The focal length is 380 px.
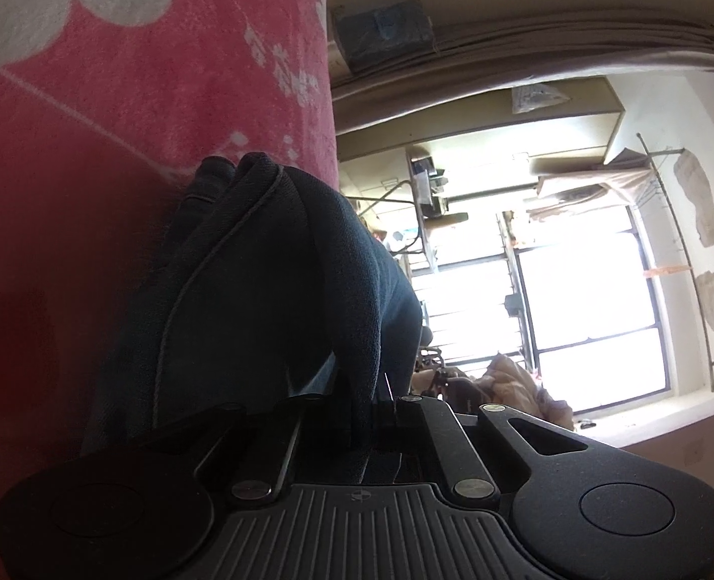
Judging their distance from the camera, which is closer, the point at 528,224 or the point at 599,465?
the point at 599,465

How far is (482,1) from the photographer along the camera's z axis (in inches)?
45.24

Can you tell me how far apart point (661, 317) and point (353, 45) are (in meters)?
2.813

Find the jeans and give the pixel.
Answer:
[271, 273]

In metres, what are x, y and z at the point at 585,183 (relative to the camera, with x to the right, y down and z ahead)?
(1.348, -0.632, 1.862)

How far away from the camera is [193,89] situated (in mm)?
177

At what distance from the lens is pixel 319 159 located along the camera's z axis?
351 millimetres

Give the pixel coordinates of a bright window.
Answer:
(588,314)

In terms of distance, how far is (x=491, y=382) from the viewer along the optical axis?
1.549 m

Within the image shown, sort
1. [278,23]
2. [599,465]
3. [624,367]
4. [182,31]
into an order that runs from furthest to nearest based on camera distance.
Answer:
[624,367] → [278,23] → [182,31] → [599,465]

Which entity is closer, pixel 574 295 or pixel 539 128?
pixel 539 128

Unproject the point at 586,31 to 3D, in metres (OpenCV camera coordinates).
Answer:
(0.922, -1.052, 1.036)

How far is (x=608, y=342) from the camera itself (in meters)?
2.352

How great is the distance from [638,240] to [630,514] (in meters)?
3.071

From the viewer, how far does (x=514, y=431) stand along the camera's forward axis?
0.257 feet

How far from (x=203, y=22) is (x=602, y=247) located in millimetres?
2905

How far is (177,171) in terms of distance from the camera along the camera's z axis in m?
0.162

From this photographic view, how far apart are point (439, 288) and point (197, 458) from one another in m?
2.747

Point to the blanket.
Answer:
(110, 112)

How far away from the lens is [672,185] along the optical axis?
1889 millimetres
